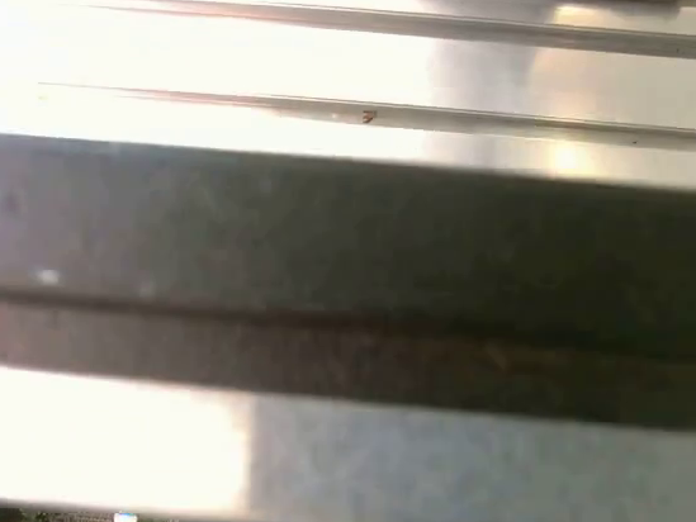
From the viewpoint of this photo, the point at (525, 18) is 21 centimetres away.
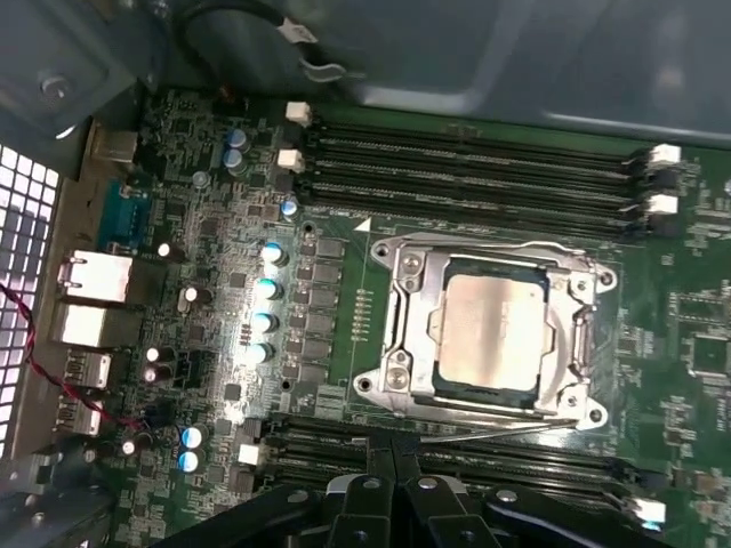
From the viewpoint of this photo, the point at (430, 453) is 18 centimetres away.
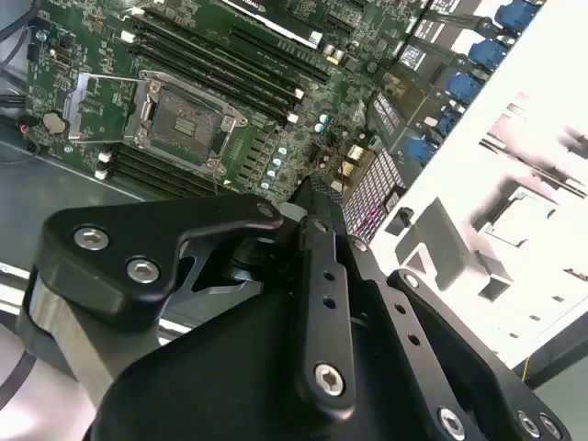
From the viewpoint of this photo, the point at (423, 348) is 8 centimetres away.
